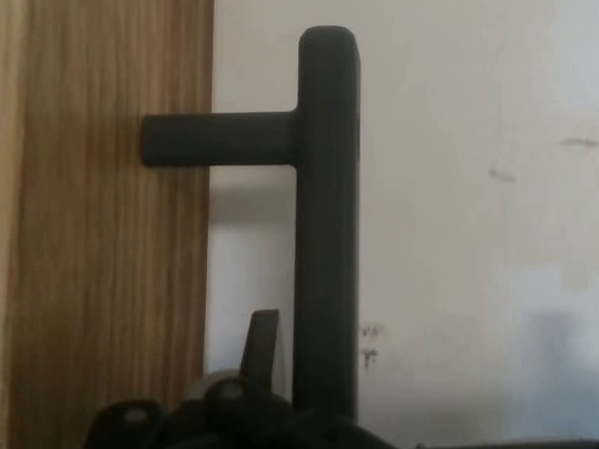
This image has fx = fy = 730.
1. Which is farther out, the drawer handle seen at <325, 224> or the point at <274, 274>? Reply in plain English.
Checking the drawer handle seen at <325, 224> against the point at <274, 274>, the farther from the camera turns out to be the point at <274, 274>.
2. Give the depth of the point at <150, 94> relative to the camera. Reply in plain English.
The camera sees the point at <150, 94> at a depth of 0.190m.
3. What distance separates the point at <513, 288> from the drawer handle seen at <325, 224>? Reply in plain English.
Straight-line distance, the point at <513, 288> to the drawer handle seen at <325, 224>: 0.086m.
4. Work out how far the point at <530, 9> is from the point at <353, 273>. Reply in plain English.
The distance of the point at <530, 9> from the point at <353, 273> is about 0.118m.
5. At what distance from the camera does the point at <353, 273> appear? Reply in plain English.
In camera coordinates, the point at <353, 273> has a depth of 0.166m.
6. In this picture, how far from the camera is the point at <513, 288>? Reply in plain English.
From the lens, the point at <513, 288> is about 0.225m away.
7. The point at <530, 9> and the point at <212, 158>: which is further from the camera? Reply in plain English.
Of the point at <530, 9> and the point at <212, 158>, the one with the larger depth is the point at <530, 9>.
